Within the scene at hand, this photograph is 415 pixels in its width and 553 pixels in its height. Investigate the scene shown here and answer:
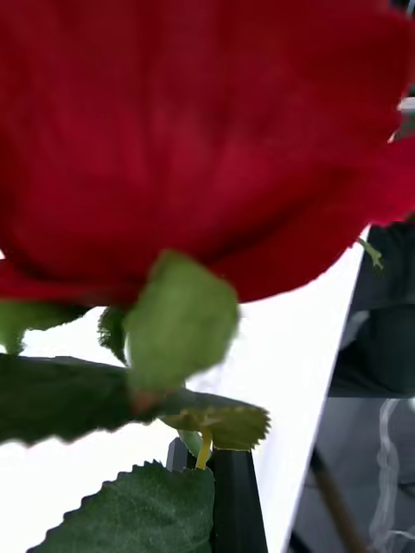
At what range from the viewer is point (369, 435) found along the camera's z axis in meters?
1.857

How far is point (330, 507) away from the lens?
735mm

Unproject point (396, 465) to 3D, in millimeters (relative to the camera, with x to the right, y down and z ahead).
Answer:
(1171, 1139, 2037)

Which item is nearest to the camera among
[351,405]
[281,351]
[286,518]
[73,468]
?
[73,468]

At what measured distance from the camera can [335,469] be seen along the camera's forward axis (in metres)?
1.783

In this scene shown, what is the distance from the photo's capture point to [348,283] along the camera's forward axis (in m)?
0.436

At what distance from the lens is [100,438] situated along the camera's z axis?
1.004ft

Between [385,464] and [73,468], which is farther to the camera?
[385,464]

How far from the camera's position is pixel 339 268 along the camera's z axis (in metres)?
0.420

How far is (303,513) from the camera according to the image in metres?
1.723

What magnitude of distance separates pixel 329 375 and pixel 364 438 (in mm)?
1731

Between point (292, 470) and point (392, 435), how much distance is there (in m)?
1.903

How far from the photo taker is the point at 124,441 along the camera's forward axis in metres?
0.317

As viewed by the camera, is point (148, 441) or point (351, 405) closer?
point (148, 441)

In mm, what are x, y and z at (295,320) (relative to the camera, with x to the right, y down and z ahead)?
(110, 51, 406)

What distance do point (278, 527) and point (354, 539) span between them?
0.316 m

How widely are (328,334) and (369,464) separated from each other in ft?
6.365

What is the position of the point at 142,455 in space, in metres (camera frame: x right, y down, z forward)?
(-0.059, 0.173, 0.328)

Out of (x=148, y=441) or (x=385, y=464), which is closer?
(x=148, y=441)

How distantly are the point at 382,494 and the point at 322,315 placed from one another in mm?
2255

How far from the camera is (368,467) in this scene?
1.913 m

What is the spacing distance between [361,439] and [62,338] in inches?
79.43

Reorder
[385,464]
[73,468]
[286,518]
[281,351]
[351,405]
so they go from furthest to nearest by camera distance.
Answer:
1. [385,464]
2. [351,405]
3. [286,518]
4. [281,351]
5. [73,468]
